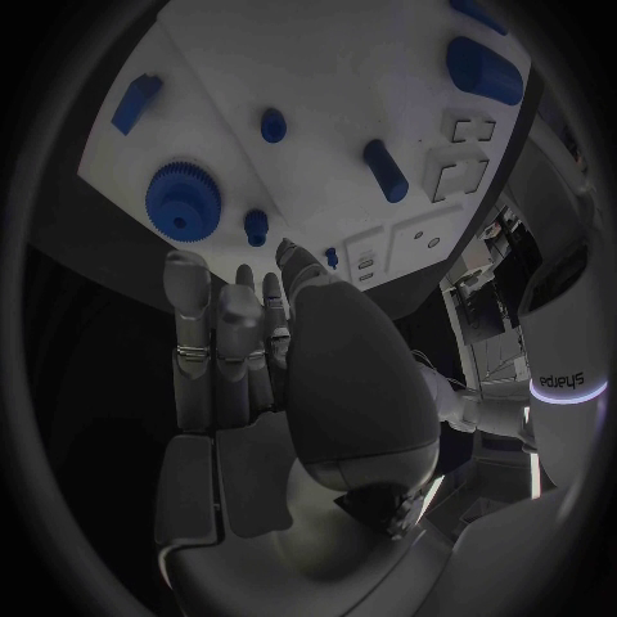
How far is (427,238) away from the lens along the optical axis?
209mm

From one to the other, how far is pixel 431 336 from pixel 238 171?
1.646 metres

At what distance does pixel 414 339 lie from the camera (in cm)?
132.0

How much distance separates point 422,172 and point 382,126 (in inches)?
3.13

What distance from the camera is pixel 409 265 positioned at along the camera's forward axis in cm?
28.1

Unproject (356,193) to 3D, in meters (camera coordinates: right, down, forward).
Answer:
(0.044, -0.077, 0.129)

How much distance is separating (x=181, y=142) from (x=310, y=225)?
0.130 meters

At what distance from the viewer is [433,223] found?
7.16 inches

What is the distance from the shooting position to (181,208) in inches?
3.72

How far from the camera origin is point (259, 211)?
14.0 cm

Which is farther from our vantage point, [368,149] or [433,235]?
[433,235]

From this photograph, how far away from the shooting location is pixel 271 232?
0.166m

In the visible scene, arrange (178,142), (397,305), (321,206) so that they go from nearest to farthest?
1. (178,142)
2. (321,206)
3. (397,305)

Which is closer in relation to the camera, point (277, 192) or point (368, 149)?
point (368, 149)

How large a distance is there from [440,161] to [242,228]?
188 millimetres

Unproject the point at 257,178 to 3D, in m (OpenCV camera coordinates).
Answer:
(-0.036, -0.080, 0.115)

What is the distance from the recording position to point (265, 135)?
69mm

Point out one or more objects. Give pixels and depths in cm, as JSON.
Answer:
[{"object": "blue gear", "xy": [183, 202], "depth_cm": 9.2}]
